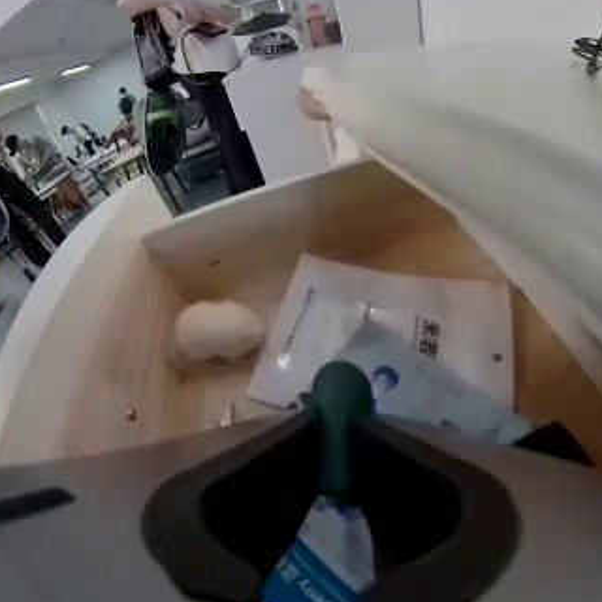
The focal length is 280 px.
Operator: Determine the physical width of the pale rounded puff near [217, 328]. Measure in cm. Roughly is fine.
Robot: about 4 cm
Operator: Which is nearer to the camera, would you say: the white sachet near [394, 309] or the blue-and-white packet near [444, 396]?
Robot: the blue-and-white packet
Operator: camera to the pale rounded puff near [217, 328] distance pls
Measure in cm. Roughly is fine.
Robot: about 17 cm
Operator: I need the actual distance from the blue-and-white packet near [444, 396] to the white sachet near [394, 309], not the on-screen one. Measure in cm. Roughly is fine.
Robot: about 6 cm
